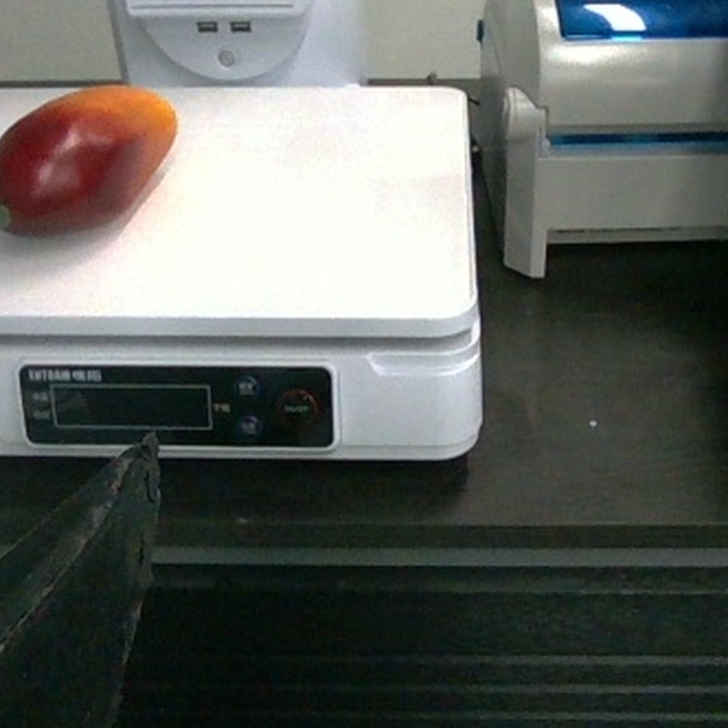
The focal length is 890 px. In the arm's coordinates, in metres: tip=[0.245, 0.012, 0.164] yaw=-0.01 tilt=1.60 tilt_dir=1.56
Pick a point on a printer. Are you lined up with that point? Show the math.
Printer: at (654, 110)
Spot straight below the gripper: below the image
Gap right in the image ≈ 0.115 m
Gap up in the image ≈ 0.402 m
Image right, in the arm's axes = (cos(yaw), sin(yaw)) = (cos(-0.01), sin(-0.01)) = (1.000, -0.010)
Image up, in the arm's axes = (-sin(yaw), cos(yaw)) = (0.010, 1.000)
Move = gap right × image right + gap up × image up = 0.115 × (1.000, -0.010) + 0.402 × (0.010, 1.000) = (0.119, 0.401) m
Target = tip + move = (0.245, 0.012) + (0.119, 0.401) = (0.364, 0.413) m
Length of the move = √(0.119² + 0.401²) = 0.418 m
Lined up (within 0.02 m)? 0.418 ≥ 0.02, so no
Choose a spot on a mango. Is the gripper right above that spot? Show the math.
Mango: at (75, 156)
Spot straight below the gripper: below the image
Gap right in the image ≈ -0.167 m
Gap up in the image ≈ 0.286 m
Image right, in the arm's axes = (cos(yaw), sin(yaw)) = (cos(-0.01), sin(-0.01)) = (1.000, -0.010)
Image up, in the arm's axes = (-sin(yaw), cos(yaw)) = (0.010, 1.000)
Move = gap right × image right + gap up × image up = -0.167 × (1.000, -0.010) + 0.286 × (0.010, 1.000) = (-0.164, 0.288) m
Target = tip + move = (0.245, 0.012) + (-0.164, 0.288) = (0.081, 0.300) m
Length of the move = √((-0.164)² + 0.288²) = 0.331 m
Lined up (within 0.02 m)? 0.331 ≥ 0.02, so no
